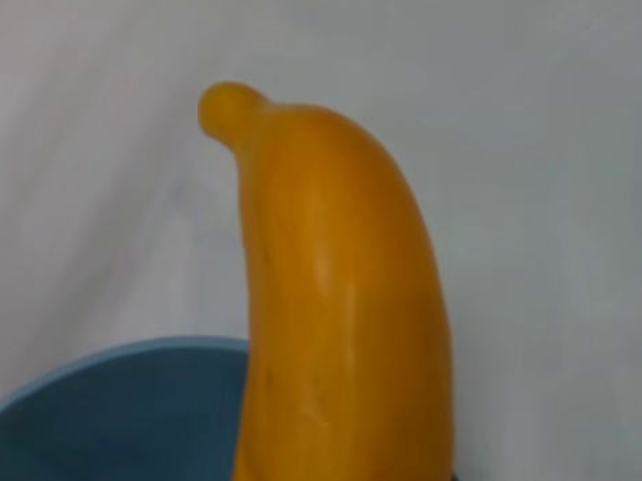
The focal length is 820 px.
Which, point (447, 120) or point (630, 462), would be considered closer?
point (630, 462)

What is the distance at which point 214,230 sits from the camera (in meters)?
0.30

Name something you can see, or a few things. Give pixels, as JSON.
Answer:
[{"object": "banana", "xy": [340, 335]}, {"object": "bowl", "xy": [82, 458]}]

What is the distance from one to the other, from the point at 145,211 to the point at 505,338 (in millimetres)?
138

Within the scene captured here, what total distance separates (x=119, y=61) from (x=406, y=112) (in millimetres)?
123

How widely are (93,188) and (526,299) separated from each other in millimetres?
166

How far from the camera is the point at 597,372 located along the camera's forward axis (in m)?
0.26

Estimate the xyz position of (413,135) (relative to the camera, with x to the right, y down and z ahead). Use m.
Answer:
(0.033, -0.038, 0.296)

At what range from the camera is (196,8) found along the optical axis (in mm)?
340

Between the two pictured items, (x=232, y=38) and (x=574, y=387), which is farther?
(x=232, y=38)

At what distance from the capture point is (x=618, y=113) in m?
0.28

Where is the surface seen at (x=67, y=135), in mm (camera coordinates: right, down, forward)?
(-101, -42, 327)

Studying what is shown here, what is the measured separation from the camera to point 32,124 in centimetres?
33.3

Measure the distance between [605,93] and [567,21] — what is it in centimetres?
3.3

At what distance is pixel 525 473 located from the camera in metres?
0.25

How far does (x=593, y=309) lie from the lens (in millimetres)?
262

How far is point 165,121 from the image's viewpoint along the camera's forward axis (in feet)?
1.05
